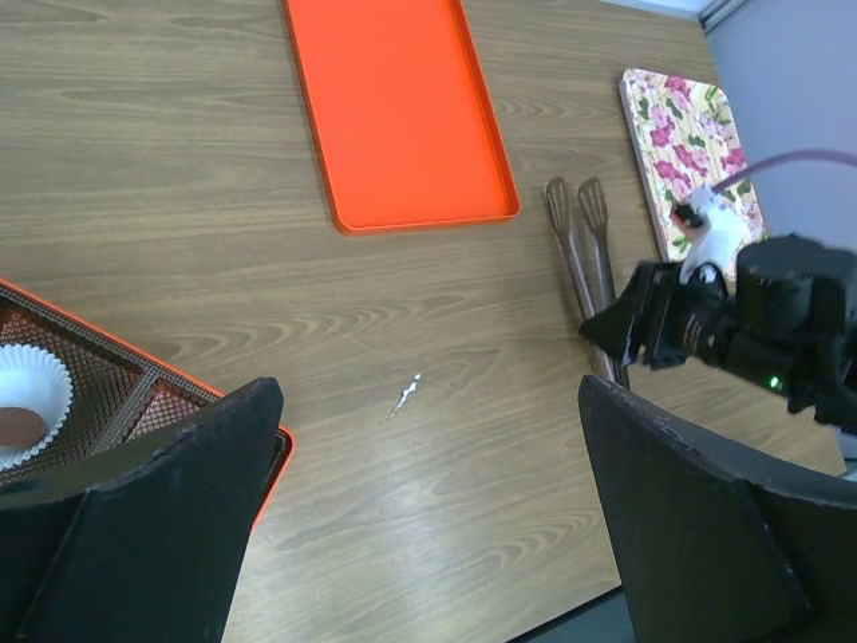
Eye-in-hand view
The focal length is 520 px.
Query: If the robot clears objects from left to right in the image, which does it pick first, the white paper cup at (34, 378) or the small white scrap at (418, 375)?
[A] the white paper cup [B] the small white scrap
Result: [A]
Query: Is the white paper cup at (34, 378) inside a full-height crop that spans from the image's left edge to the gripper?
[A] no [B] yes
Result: [B]
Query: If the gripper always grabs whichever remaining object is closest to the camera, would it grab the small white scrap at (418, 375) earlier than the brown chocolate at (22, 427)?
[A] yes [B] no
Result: [B]
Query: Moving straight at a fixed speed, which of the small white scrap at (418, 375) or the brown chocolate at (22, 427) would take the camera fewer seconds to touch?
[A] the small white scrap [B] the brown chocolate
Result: [B]
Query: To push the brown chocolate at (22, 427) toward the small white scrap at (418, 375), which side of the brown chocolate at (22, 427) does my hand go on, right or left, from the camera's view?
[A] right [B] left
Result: [B]
